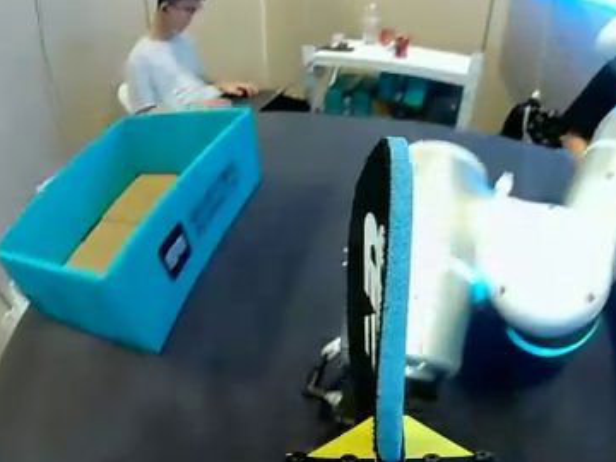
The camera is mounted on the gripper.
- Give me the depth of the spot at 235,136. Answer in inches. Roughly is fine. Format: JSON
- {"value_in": 21}
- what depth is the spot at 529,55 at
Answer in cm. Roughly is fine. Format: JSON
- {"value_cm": 153}
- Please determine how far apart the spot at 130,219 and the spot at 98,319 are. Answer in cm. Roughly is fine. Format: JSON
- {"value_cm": 26}
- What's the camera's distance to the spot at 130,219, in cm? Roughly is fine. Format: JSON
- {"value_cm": 61}
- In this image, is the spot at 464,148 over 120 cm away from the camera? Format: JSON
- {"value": false}
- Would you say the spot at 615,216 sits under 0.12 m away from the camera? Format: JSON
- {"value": false}
